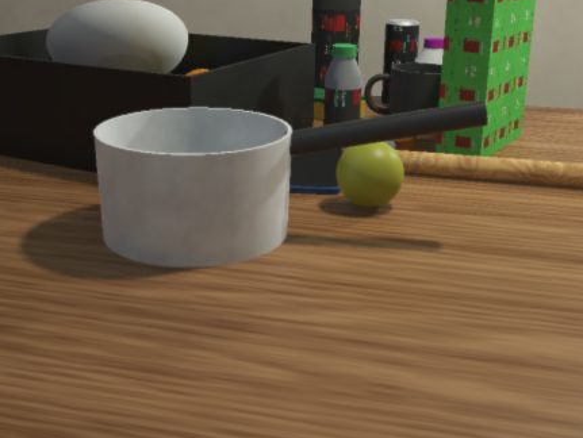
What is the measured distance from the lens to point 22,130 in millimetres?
894

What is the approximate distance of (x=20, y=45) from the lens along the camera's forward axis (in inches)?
42.43

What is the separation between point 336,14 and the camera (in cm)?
116.4

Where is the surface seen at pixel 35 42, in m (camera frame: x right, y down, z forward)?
(-0.368, -0.254, 1.102)

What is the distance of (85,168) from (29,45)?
0.33 metres

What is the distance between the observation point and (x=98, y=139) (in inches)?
24.90

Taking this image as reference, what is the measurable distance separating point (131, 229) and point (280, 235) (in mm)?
128

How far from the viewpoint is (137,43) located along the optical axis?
3.157ft

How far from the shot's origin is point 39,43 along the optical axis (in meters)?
1.11

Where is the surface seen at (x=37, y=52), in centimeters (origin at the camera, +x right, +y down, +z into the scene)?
(-36.7, -24.1, 110.8)

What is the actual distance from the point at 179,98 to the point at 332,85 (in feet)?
0.79

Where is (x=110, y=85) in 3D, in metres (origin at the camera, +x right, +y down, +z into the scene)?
(-0.193, -0.142, 0.817)

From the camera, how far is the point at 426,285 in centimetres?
60.3

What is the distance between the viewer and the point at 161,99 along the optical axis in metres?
0.79

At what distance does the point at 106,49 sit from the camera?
957 millimetres
